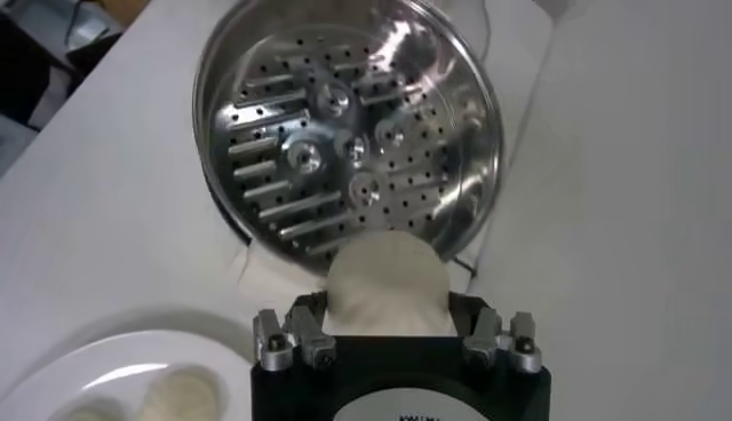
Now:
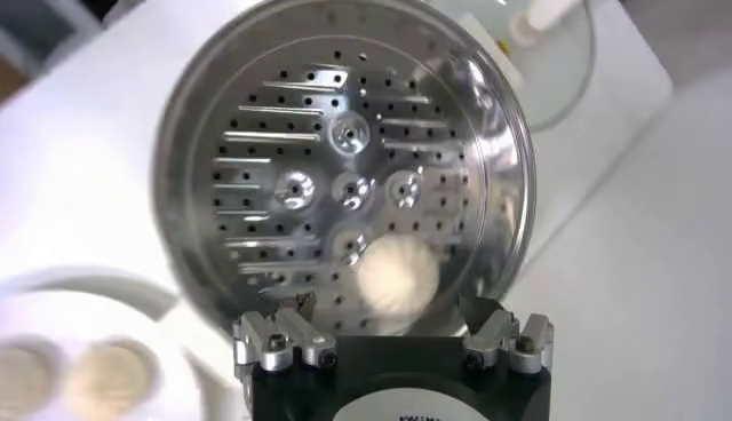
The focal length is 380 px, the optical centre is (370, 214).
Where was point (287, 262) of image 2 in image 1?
[319, 219]
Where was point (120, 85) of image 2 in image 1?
[102, 139]
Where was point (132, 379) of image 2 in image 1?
[201, 402]
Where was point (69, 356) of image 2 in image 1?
[129, 405]
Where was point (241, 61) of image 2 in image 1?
[229, 60]
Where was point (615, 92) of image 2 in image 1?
[512, 34]
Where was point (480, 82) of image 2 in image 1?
[420, 29]
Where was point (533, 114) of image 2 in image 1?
hidden
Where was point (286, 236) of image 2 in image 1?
[310, 197]
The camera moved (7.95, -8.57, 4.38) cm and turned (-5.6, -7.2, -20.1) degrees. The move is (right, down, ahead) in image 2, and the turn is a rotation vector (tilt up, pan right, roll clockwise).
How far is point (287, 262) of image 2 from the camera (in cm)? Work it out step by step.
Same point in image 1: (319, 219)
Lens distortion: small
Corrected for the turn = (319, 219) rotated by (5.6, 7.2, 20.1) degrees = (374, 173)
Disparity in y = 173 - 262 = -89 px
Pixels from centre = 173 - 214 = -41 px
Depth = (focal length × move down - pixels from centre × move ahead) / disparity = (380 × (-8.57) - (-41) × 4.38) / (-89) = (-3256.6 - (-179.58)) / (-89) = -3077.02 / (-89) = 34.6 cm
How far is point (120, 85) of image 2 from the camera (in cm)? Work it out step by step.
Same point in image 1: (102, 139)
Lens distortion: small
Corrected for the turn = (102, 139) rotated by (5.6, 7.2, 20.1) degrees = (205, 30)
Disparity in x = 205 - 120 = 85 px
Pixels from centre = 205 - 370 = -165 px
Depth = (focal length × move right - pixels from centre × move ahead) / disparity = (380 × 7.95 - (-165) × 4.38) / 85 = (3021 - (-722.7)) / 85 = 3743.7 / 85 = 44.0 cm
